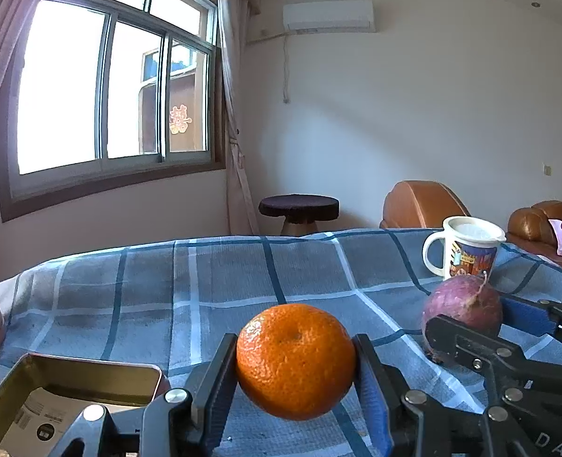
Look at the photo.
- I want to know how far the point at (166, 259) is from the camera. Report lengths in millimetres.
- Close to 371 millimetres.
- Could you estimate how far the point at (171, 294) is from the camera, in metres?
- Estimated at 0.333 metres.
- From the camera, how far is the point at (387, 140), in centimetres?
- The camera is 228.3 centimetres from the point at (387, 140).
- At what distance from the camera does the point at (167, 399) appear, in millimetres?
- The depth is 68 millimetres.
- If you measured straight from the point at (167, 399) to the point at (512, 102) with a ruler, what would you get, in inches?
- The distance is about 118.1 inches.
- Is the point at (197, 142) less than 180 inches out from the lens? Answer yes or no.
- Yes
